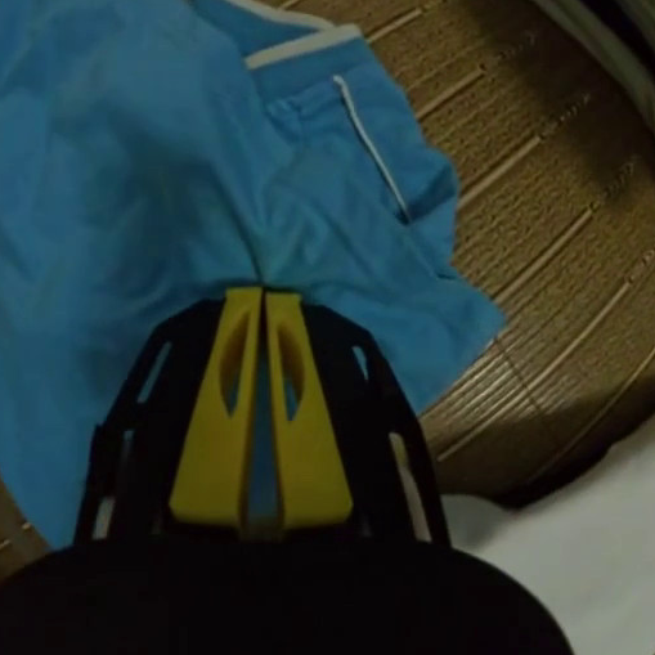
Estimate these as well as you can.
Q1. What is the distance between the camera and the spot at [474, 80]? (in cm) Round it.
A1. 22 cm

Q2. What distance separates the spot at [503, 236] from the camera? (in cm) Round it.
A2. 23 cm

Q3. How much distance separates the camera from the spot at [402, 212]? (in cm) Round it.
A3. 21 cm

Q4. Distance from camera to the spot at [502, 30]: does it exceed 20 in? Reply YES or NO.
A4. NO

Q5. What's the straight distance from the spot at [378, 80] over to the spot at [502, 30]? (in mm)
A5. 131 mm

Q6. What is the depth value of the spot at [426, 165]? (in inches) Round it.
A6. 8 in

